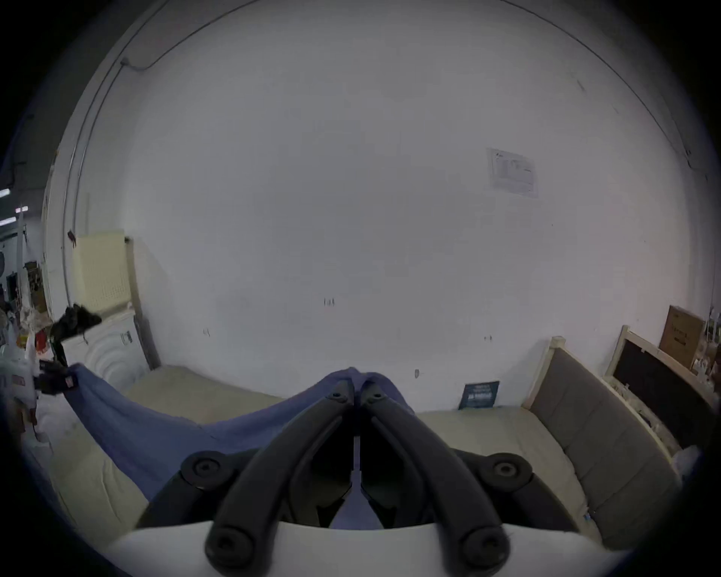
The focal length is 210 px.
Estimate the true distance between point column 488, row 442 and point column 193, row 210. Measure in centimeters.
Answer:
153.2 centimeters
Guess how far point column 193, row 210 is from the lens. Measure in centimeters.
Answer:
72.7 centimeters
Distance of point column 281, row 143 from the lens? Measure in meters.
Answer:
0.636 meters
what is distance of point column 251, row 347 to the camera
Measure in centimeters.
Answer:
82.6 centimeters
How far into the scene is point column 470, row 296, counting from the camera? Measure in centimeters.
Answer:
68.9 centimeters
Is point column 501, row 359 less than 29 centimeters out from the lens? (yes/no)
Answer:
no
